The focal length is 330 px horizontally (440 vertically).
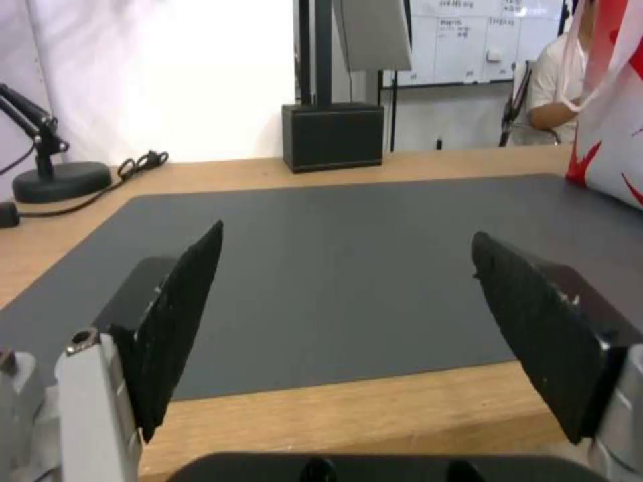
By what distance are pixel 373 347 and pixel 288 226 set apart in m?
0.222

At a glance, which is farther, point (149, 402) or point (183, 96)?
point (183, 96)

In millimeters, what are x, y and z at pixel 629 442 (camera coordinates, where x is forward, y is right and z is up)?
(70, 68, -33)

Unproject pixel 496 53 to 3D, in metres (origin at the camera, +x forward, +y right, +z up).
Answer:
(2.816, 1.553, 1.215)

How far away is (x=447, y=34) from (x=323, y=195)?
271.8 cm

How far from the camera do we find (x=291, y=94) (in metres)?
0.777

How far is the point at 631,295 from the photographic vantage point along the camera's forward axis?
12.05 inches

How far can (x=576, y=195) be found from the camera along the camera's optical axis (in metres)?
0.531

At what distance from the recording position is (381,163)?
2.347ft

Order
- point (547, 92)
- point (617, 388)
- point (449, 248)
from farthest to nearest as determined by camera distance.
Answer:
point (547, 92), point (449, 248), point (617, 388)

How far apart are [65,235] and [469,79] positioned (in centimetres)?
310.1

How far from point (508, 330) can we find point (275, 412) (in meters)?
0.155

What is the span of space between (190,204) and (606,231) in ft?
1.947

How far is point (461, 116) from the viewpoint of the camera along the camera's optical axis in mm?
3117

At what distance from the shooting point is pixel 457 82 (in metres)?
2.839

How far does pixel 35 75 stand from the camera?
674 mm

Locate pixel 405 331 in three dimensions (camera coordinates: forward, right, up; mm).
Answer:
(274, 73, -58)

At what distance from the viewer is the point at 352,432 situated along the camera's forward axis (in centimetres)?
20.4

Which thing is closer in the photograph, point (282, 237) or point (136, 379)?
point (136, 379)

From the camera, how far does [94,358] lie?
0.231ft

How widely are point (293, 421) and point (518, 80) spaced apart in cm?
243.6

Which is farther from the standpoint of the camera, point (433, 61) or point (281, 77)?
point (433, 61)

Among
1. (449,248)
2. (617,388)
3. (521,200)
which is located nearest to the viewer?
(617,388)
